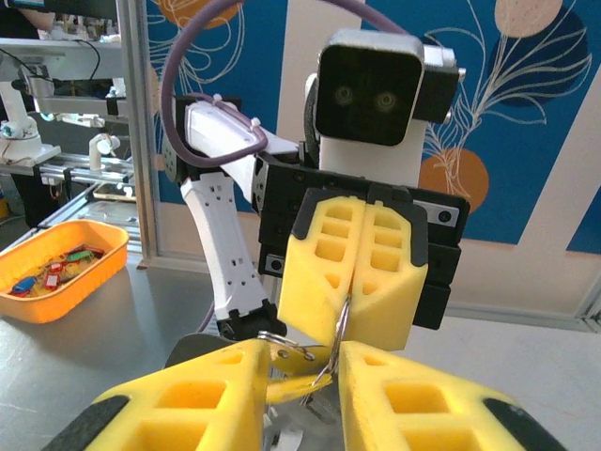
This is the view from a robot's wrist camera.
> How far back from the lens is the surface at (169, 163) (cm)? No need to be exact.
About 50 centimeters from the camera.
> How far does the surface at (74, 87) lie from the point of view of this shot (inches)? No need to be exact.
30 inches or so.
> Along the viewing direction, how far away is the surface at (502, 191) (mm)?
Maybe 734 millimeters.
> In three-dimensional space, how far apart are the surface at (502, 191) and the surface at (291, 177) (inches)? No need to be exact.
I'd say 27 inches.
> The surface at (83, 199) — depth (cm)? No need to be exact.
Its depth is about 100 centimeters.
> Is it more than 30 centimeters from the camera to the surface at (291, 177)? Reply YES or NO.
NO
